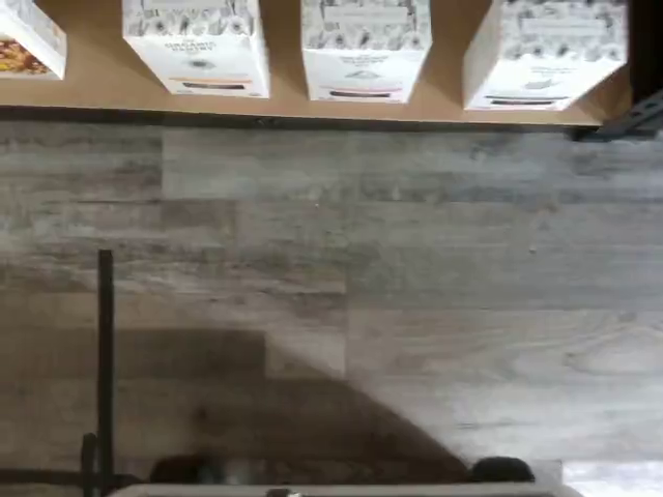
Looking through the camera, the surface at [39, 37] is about 68.7 cm away.
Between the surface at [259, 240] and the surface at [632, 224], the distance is 49.7 cm.
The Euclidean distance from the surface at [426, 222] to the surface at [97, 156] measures 44.5 cm.
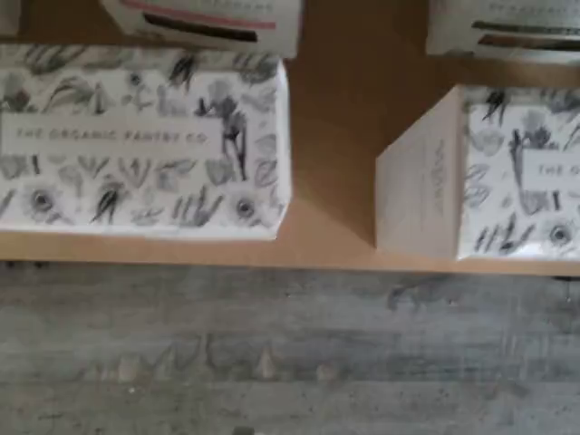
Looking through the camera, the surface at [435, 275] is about 45.4 cm away.
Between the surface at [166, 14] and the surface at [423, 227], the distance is 20.6 cm.
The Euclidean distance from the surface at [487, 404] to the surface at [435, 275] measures 11.2 cm.
